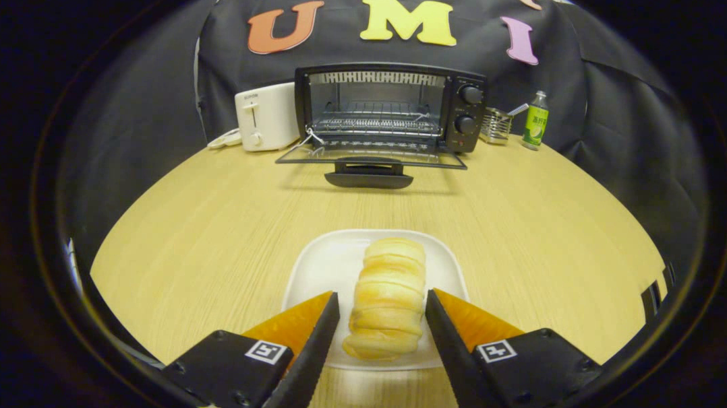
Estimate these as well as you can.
**Say the depth of the white pop-up toaster at (266, 116). [centimetres] Format: JSON**
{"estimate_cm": 37.3}

**Is the white square plate at (326, 266) more in the foreground than the black toaster oven at (388, 106)? Format: JSON**
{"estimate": true}

**When you look at this picture and think about how far things are from the camera, which would you say is nearer, the green bottle at (535, 120) or point (384, 290)? Format: JSON**
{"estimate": "point (384, 290)"}

**Find which of point (448, 357) and point (457, 55) lies farther from the camera. Format: JSON**
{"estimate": "point (457, 55)"}

**How far from the camera would you say point (315, 215) is, in centimetres? Format: JSON**
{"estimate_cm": 24.9}

**point (309, 355) vs point (282, 210), which is further away
Format: JSON**
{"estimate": "point (282, 210)"}

**what is distance of point (241, 223) to the camera
[centimetres] Format: JSON**
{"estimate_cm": 23.9}

**How far off is the white pop-up toaster at (266, 116) from the black toaster oven at (388, 106), in centimetres? Format: JSON**
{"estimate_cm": 30.9}

